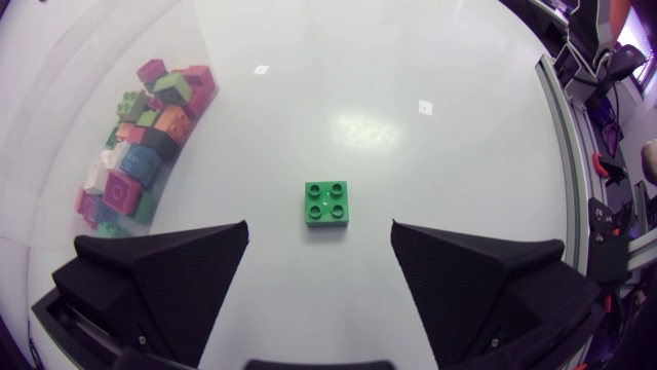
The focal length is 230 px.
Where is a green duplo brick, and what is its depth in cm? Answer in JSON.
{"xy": [327, 201], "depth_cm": 17.0}
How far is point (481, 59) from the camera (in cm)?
25.9
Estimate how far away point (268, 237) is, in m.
0.178
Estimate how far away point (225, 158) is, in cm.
21.2
